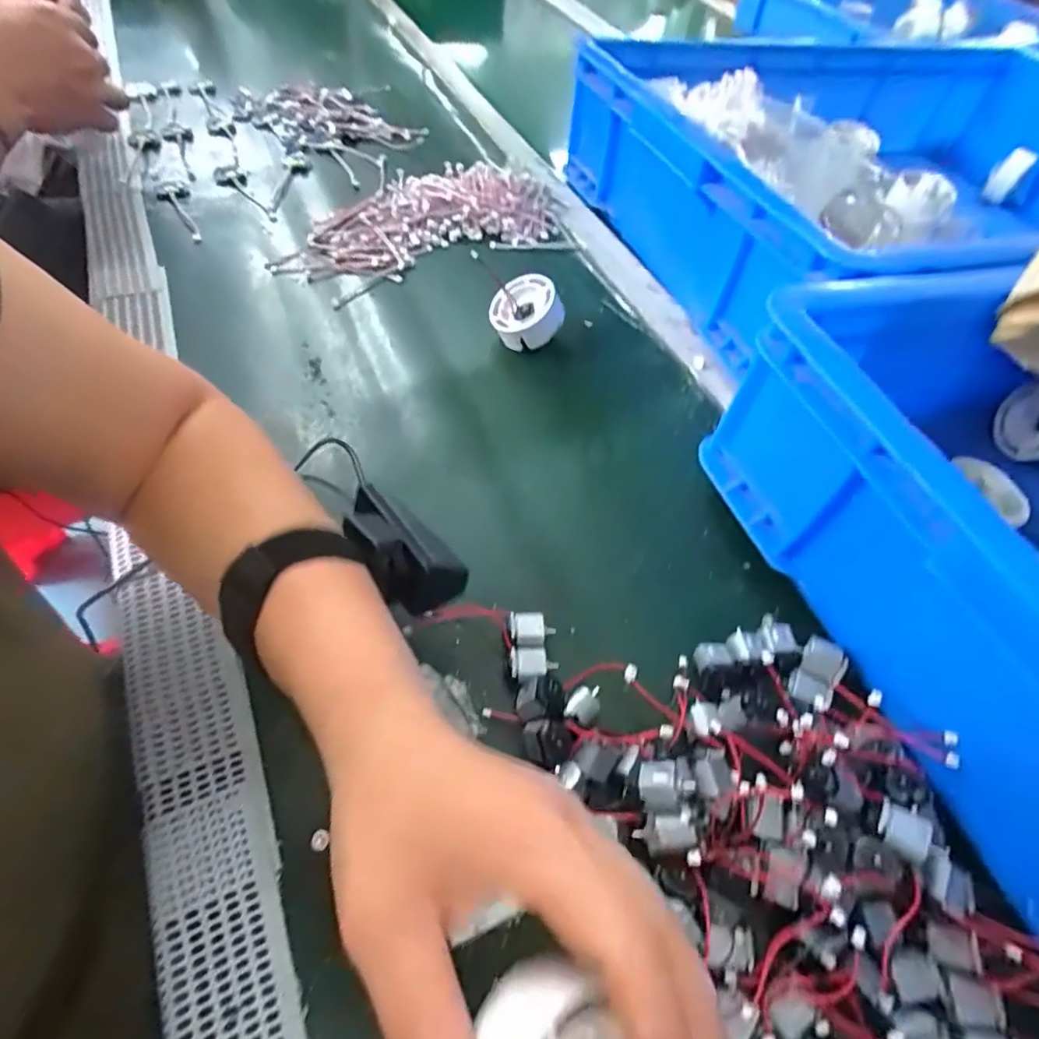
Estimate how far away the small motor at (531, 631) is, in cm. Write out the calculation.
Endpoints: (506, 629), (555, 629)
Actual span: about 2.7 cm
Span in pixels = 555 - 506 = 49 px
Focal length: about 580 px
Distance from the camera = focal length * actual span / span in pixels = 580 * 2.7 / 49 = 32.0 cm
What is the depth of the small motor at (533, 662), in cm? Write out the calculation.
Endpoints: (508, 664), (557, 664)
Actual span: about 2.6 cm
Span in pixels = 557 - 508 = 49 px
Distance from the camera = focal length * actual span / span in pixels = 580 * 2.6 / 49 = 30.8 cm
